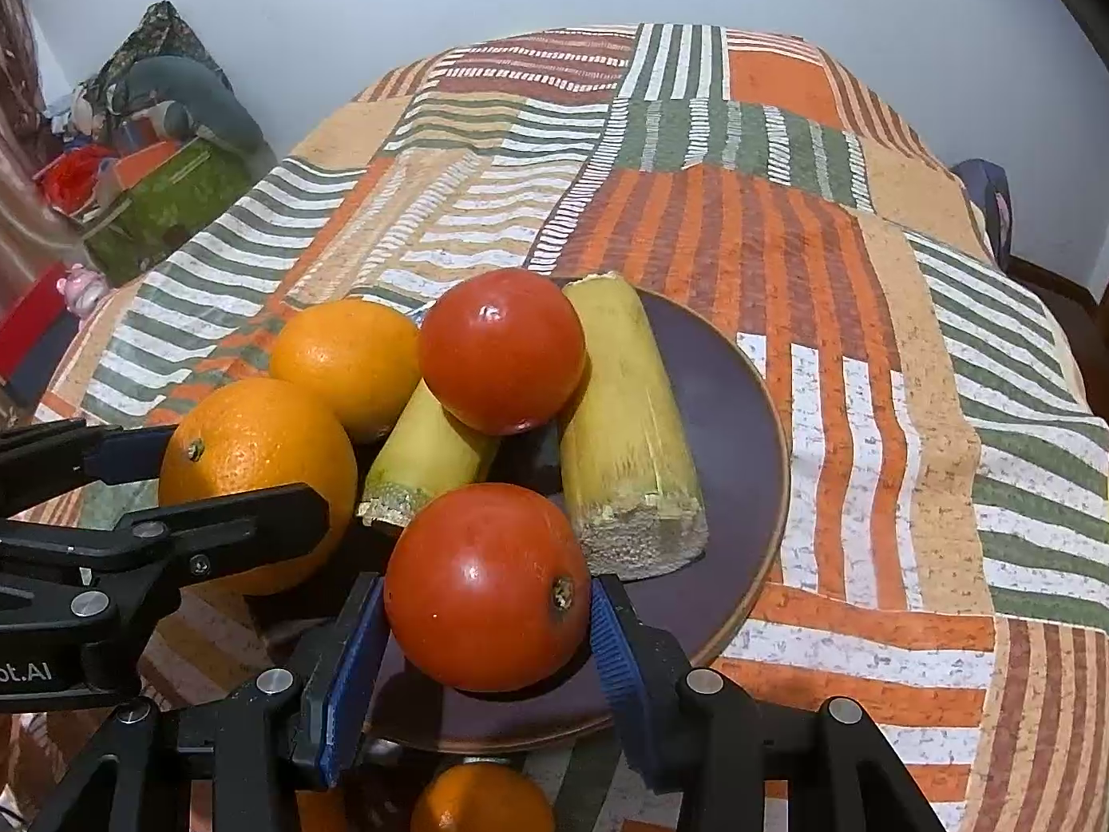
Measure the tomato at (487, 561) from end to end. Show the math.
Real span ≈ 4.6 cm
Edge pixels: (487, 483), (487, 691)
Span in the image = 691 - 483 = 208 px
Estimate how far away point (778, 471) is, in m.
0.125
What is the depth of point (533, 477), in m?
0.164
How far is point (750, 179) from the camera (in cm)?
24.9
